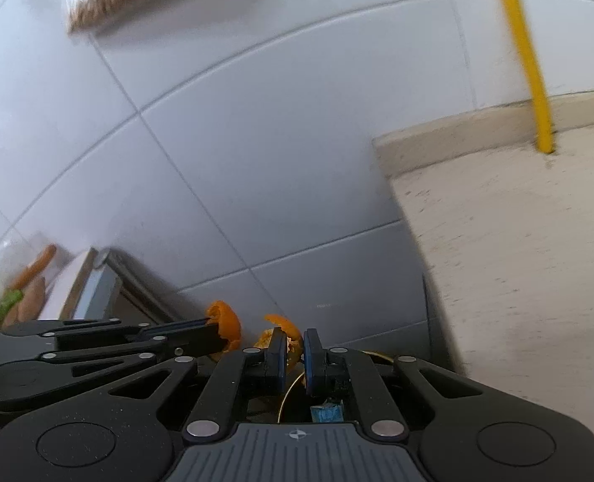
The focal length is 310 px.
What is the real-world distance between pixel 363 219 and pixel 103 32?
1.198 ft

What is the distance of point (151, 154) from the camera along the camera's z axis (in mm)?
308

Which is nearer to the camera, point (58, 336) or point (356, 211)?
point (58, 336)

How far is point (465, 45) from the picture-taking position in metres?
0.232

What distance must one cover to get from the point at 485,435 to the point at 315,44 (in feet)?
0.976

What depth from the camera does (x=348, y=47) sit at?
0.808 feet

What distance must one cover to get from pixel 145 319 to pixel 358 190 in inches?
14.23

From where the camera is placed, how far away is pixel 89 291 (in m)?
0.327

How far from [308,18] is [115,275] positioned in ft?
1.242

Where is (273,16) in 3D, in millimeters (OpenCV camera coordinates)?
(-22, -203, 225)

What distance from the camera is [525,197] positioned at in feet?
0.720

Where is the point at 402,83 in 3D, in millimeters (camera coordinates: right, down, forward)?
(103, -157, 267)

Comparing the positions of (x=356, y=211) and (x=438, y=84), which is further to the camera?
(x=356, y=211)

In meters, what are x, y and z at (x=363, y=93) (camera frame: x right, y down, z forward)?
(0.064, -0.145, 0.276)

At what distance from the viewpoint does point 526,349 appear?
0.140 metres

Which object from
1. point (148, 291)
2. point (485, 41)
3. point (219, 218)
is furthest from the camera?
point (148, 291)

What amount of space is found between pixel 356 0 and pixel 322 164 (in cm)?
17.8

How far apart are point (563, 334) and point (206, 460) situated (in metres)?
0.202

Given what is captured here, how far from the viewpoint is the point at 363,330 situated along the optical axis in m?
0.518

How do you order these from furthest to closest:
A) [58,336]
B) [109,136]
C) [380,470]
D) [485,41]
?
1. [109,136]
2. [485,41]
3. [58,336]
4. [380,470]

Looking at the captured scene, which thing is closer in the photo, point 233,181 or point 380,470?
point 380,470

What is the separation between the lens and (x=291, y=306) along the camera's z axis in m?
0.473

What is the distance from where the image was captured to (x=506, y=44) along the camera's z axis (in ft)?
0.724
